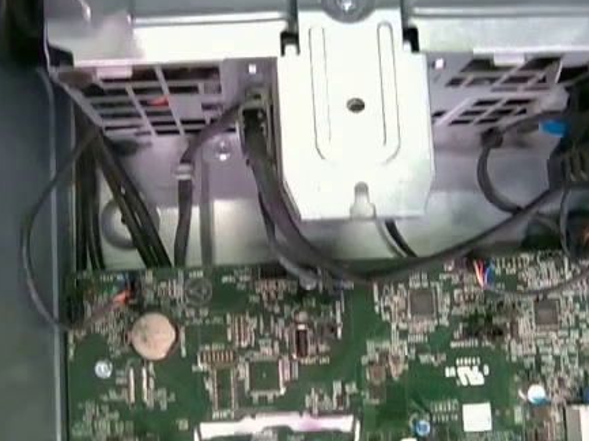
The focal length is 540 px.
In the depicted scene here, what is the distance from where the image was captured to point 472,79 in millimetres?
210

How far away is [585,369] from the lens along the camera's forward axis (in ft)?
0.84

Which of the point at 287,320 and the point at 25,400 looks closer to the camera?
the point at 25,400

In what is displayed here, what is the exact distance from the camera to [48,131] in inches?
9.21

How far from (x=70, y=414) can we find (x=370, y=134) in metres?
0.18

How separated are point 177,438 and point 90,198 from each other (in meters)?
0.12

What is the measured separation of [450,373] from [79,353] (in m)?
0.17

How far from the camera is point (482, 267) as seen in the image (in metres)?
0.24

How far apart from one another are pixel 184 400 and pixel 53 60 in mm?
150

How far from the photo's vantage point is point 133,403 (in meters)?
0.23

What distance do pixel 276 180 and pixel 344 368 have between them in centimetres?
10.7

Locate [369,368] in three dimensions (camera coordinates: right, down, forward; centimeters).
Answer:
(3.4, 6.7, 24.5)

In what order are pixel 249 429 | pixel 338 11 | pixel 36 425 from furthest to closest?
pixel 249 429 → pixel 36 425 → pixel 338 11

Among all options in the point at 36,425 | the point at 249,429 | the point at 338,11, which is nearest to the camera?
the point at 338,11

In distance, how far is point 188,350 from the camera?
9.40 inches

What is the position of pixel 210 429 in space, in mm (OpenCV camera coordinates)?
(-38, 94, 235)

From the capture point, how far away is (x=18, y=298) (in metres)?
0.19

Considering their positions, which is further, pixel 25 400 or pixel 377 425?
pixel 377 425

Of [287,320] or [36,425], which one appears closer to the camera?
[36,425]

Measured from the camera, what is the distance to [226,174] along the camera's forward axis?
26.5cm

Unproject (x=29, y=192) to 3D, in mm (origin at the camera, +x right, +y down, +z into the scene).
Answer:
(-106, -11, 209)

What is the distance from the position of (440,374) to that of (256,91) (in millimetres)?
151

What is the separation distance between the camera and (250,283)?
24.6 centimetres
